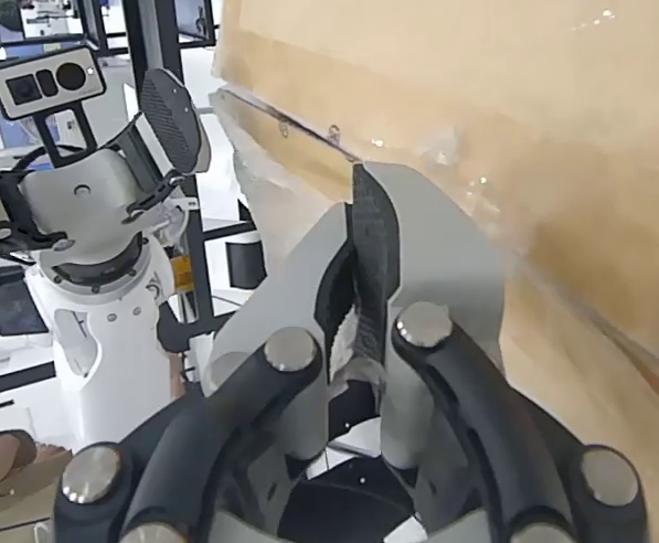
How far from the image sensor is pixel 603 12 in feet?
0.312

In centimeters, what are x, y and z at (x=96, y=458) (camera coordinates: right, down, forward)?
(-3.0, 2.4, 7.7)

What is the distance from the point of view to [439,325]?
85mm

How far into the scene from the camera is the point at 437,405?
0.083 m

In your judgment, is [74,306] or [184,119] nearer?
[184,119]

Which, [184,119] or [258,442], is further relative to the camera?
[184,119]

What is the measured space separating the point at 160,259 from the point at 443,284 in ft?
1.249

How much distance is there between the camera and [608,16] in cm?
9.4

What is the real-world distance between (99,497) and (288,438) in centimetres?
2.6

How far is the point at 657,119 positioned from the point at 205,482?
9.2 centimetres

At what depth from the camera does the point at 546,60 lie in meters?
0.108

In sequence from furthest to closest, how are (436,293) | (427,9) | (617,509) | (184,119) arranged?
(184,119), (427,9), (436,293), (617,509)

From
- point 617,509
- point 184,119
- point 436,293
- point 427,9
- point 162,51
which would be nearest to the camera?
point 617,509

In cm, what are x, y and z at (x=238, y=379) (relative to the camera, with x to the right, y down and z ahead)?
(-1.4, 1.6, 8.5)

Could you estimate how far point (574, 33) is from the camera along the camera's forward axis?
10.1cm

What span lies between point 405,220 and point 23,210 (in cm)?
26.3

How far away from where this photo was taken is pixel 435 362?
8.2cm

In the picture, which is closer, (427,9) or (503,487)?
(503,487)

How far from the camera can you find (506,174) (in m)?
0.124

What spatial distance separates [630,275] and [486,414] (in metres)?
0.047

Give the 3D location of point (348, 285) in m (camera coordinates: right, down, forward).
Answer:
(0.003, 0.003, 0.111)

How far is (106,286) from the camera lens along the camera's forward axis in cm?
39.4

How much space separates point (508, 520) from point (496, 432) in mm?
11
